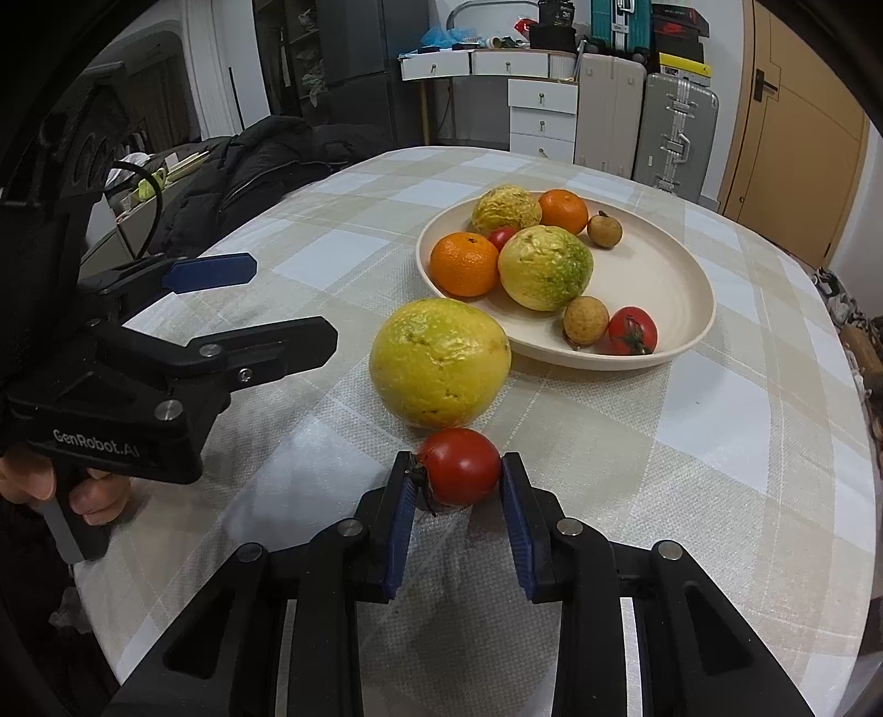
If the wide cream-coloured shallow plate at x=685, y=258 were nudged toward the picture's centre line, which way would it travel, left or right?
left
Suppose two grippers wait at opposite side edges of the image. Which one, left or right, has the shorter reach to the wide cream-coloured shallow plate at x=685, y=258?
right
